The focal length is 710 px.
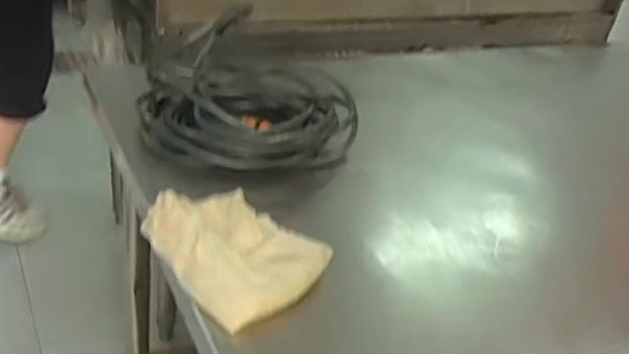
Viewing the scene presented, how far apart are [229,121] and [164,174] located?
107 mm

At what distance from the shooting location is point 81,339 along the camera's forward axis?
1707 mm

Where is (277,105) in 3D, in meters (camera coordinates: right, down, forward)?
(-0.054, -0.103, 1.030)

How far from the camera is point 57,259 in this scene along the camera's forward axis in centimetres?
192.5

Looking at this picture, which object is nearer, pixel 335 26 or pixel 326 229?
pixel 326 229

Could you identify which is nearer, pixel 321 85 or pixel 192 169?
pixel 192 169

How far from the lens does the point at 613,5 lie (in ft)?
6.590

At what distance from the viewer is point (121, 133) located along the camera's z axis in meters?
0.916

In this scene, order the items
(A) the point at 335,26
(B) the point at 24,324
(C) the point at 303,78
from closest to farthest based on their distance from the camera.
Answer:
(C) the point at 303,78
(A) the point at 335,26
(B) the point at 24,324

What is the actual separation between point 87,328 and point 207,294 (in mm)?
1258

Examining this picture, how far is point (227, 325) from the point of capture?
0.650 meters

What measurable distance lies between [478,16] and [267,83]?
2.825 feet

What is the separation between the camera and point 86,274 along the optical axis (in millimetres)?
1924

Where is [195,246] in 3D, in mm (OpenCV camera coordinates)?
(-116, 68, 693)

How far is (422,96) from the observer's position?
50.17 inches

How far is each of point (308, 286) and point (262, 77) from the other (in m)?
0.443

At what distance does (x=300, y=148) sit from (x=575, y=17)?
1266 millimetres

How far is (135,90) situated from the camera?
1.263m

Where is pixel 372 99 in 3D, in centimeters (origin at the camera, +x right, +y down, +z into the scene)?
(9.7, -13.1, 121.5)

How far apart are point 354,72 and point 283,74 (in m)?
0.185

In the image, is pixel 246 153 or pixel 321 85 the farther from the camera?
pixel 321 85

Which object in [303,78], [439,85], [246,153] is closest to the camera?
[246,153]

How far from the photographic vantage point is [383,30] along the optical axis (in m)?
1.531
